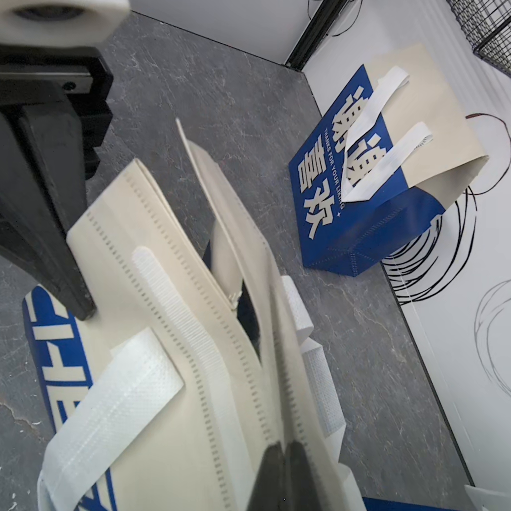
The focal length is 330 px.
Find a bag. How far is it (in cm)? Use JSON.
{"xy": [370, 199], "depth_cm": 40.6}
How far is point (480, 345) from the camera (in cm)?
55.8
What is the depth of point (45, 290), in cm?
16.4
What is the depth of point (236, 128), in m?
0.553
